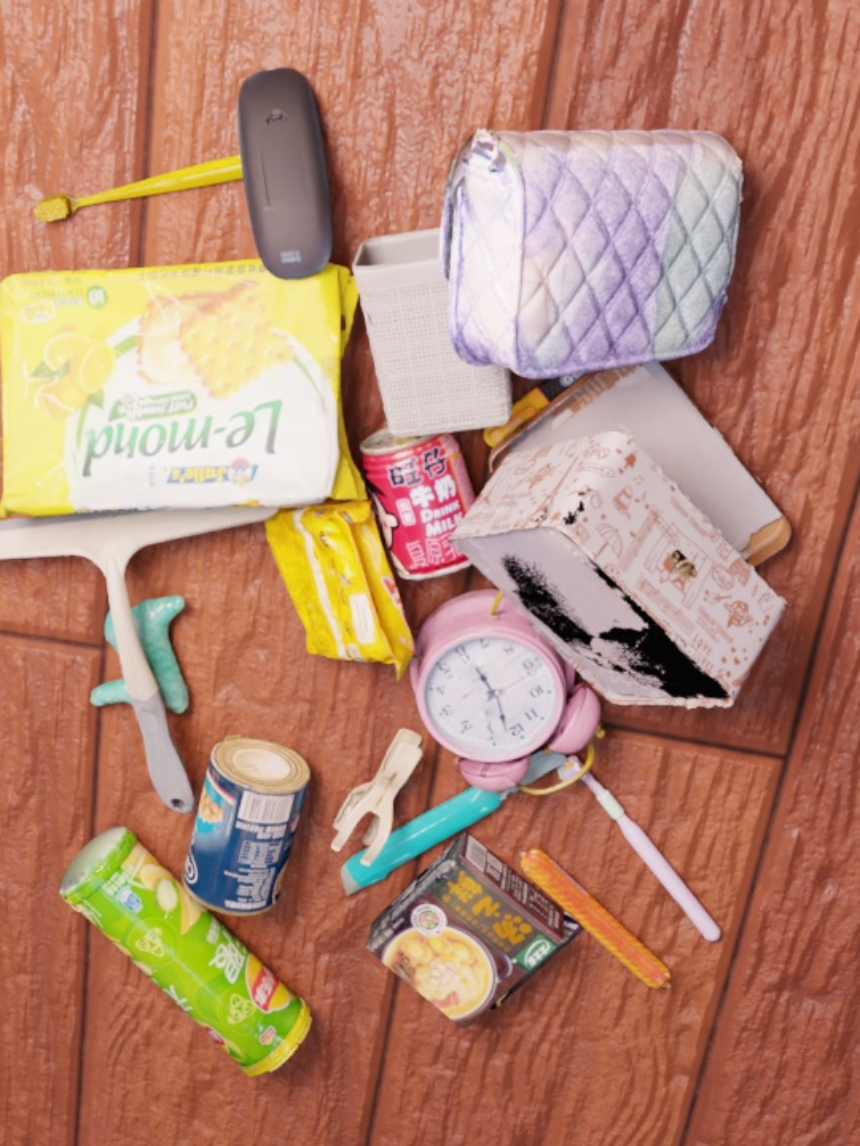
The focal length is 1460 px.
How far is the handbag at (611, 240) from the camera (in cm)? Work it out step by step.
Edges: (441, 255), (736, 255)
Real size ~ 17.2 cm
Size in the image = 736 - 441 = 295 px
Distance = focal length * real size / size in the image = 1460 * 17.2 / 295 = 85.1 cm
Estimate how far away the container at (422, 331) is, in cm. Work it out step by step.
Edges: (411, 231), (457, 432)
Real size ~ 13.0 cm
Size in the image = sqrt((457 - 411)**2 + (432 - 231)**2) = 206 px
Distance = focal length * real size / size in the image = 1460 * 13.0 / 206 = 92.1 cm
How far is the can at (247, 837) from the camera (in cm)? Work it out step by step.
Edges: (267, 740), (225, 913)
Real size ~ 13.2 cm
Size in the image = sqrt((267 - 225)**2 + (913 - 740)**2) = 178 px
Distance = focal length * real size / size in the image = 1460 * 13.2 / 178 = 108.3 cm
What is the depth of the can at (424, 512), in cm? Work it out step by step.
Edges: (384, 426), (435, 577)
Real size ~ 10.6 cm
Size in the image = sqrt((435 - 384)**2 + (577 - 426)**2) = 159 px
Distance = focal length * real size / size in the image = 1460 * 10.6 / 159 = 97.3 cm
